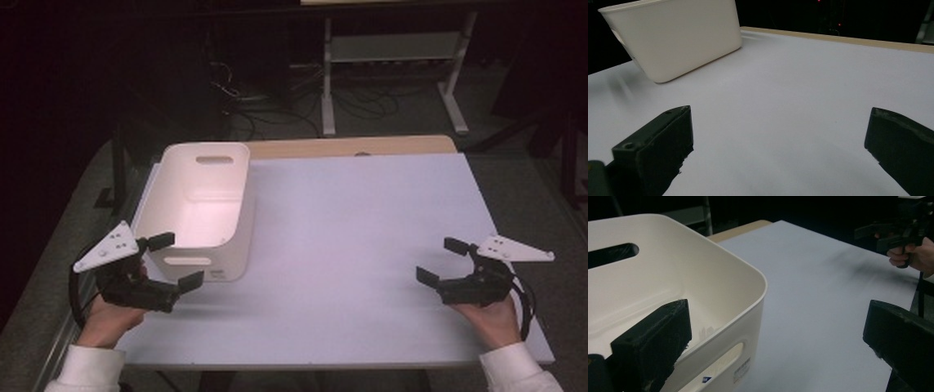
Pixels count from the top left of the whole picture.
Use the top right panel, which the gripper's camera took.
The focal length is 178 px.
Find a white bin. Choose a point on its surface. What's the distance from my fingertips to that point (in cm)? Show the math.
Where the fingertips would meet: at (774, 108), depth ≈ 11.2 cm
White bin: at (678, 37), depth ≈ 35.3 cm
Ahead = object depth - fingertip depth = 35.3 - 11.2 = 24.1 cm
Right of the fingertips ≈ -17.4 cm
Down from the fingertips ≈ -12.8 cm
Straight-line distance = √(ahead² + right² + down²) = √(24.1² + (-17.4)² + (-12.8)²) = 32.4 cm
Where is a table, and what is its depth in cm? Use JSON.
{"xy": [792, 93], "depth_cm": 27.5}
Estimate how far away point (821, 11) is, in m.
1.45
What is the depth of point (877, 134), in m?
0.08
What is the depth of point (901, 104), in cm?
21.3
